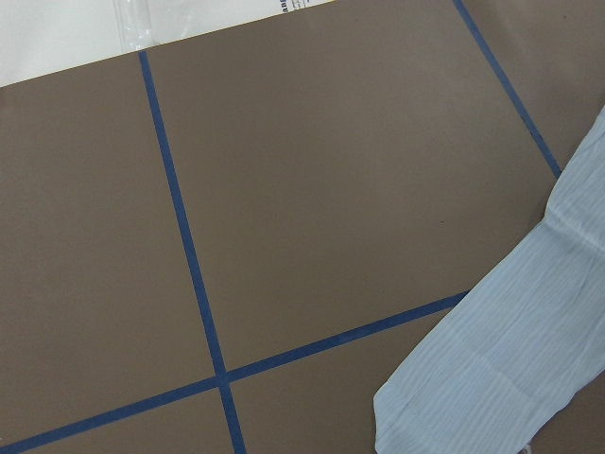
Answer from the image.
Q1. the spot at (586, 37) further from lens than the spot at (318, 428)
Return JSON.
A1. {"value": true}

Q2. depth of the spot at (49, 407)
Answer in inches. Return JSON.
A2. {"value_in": 15.6}

Q3. Find the depth of the spot at (58, 291). Answer in inches. Return JSON.
A3. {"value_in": 17.1}

Q4. What's the distance to the spot at (284, 321) from the camera position? Answer in inches. Return JSON.
A4. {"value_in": 16.7}

